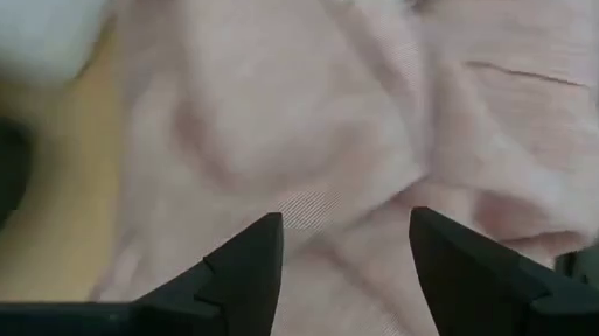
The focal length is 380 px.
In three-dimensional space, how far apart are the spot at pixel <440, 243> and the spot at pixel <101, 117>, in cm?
approximately 24.2 centimetres
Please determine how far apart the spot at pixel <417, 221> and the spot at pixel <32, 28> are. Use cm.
approximately 26.3 centimetres
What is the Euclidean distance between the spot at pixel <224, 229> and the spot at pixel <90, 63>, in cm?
approximately 16.0 centimetres
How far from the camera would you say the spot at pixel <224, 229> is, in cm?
approximately 19.9 centimetres
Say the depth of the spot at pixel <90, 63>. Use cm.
approximately 26.1 centimetres
